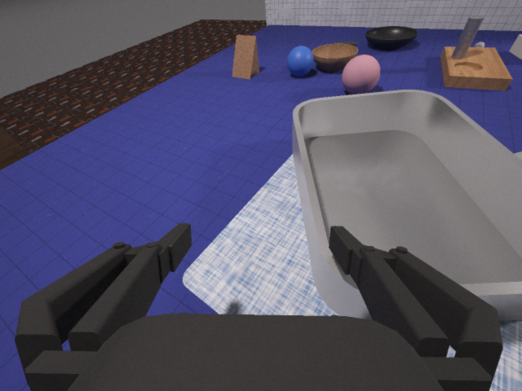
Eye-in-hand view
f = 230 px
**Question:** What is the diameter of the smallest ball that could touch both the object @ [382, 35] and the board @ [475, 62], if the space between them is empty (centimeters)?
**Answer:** 6.8 cm.

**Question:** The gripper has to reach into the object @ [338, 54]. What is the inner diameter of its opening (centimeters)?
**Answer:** 8.8 cm.

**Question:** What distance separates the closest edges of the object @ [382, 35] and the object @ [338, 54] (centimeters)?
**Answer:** 8.1 cm.

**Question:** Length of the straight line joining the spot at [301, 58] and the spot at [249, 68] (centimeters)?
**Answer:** 11.4 cm.

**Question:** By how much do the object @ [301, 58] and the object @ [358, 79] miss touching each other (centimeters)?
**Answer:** 8.2 cm.

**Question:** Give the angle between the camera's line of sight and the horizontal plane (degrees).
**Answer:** 47°.

